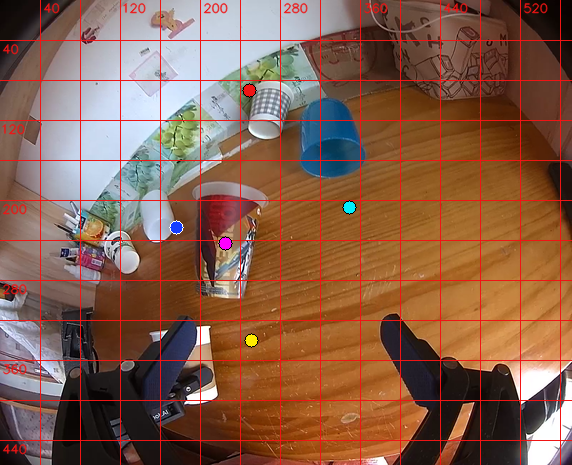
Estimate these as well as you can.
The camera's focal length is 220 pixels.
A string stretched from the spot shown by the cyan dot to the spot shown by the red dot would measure 11.7 inches.
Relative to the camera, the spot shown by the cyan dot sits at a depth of 9.1 inches.
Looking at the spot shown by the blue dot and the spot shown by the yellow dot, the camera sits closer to the spot shown by the yellow dot.
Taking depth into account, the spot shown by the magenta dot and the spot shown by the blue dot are 8.0 inches apart.
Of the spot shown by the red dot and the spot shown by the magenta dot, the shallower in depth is the spot shown by the magenta dot.
